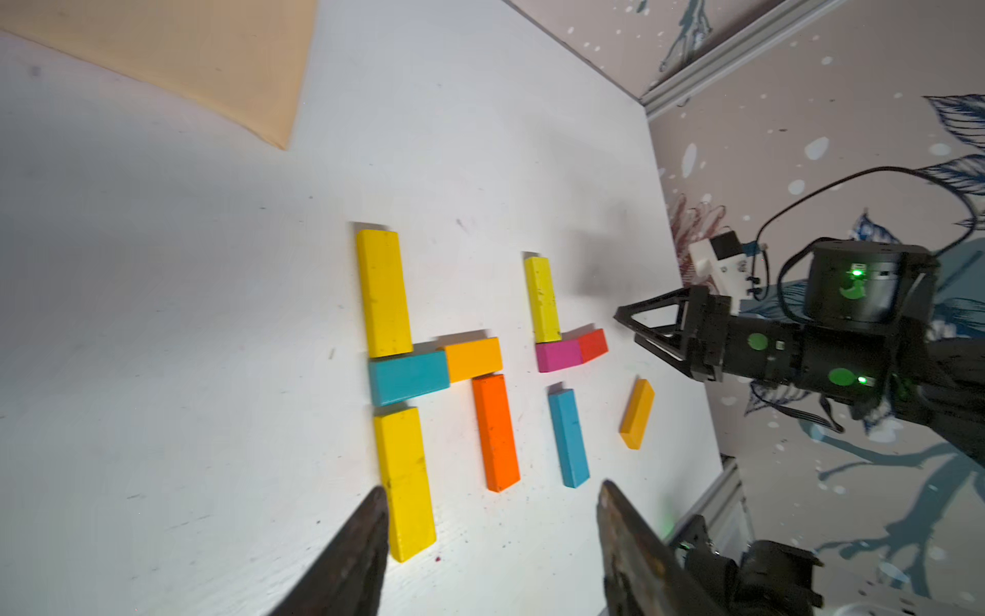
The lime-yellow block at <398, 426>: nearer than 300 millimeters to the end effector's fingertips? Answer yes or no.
Yes
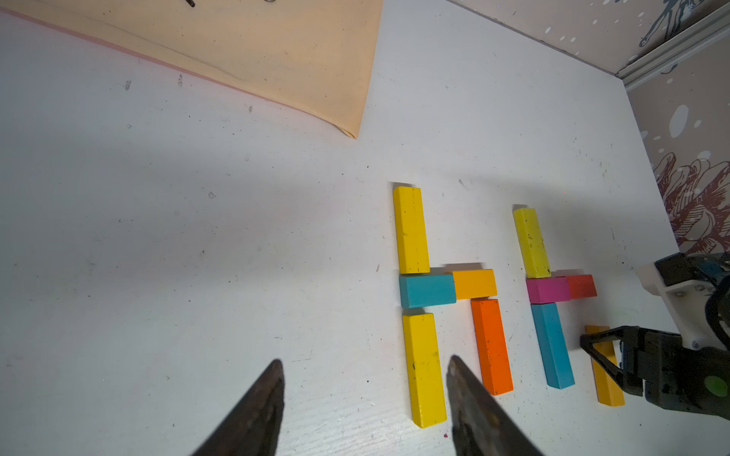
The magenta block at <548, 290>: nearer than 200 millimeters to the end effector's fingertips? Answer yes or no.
No
